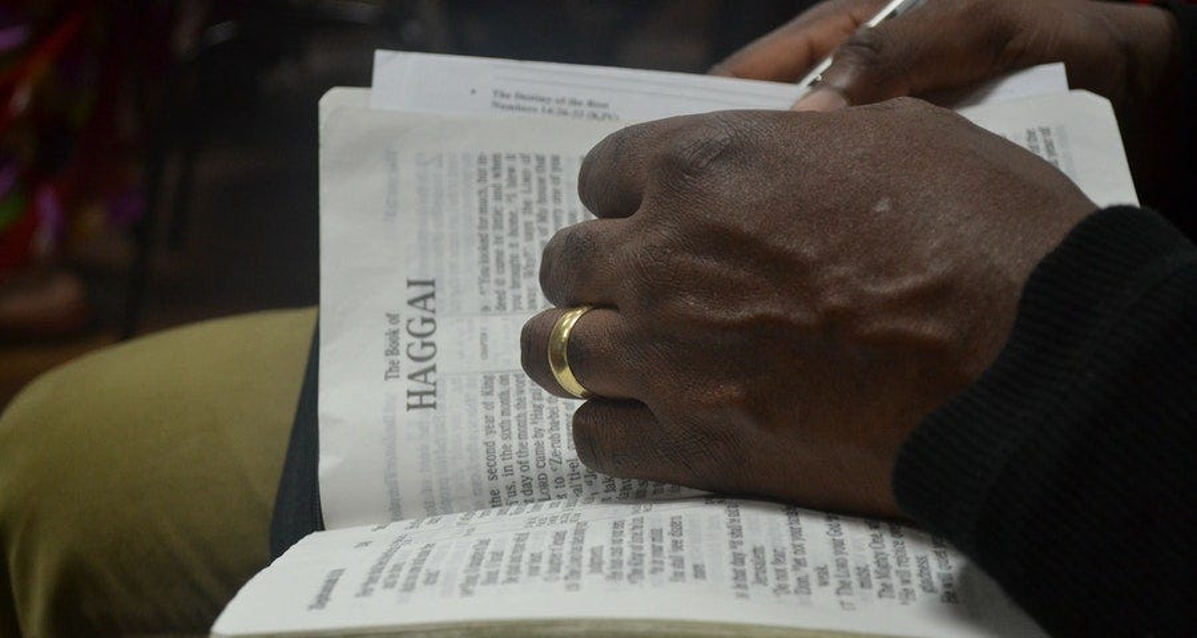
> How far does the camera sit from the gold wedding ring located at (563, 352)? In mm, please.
410 mm
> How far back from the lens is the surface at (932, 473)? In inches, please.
13.6 in
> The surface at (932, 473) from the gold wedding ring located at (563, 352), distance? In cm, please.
10.9 cm
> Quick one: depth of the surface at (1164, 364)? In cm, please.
33.2 cm
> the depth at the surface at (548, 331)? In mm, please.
414 mm
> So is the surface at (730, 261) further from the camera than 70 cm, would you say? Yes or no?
no
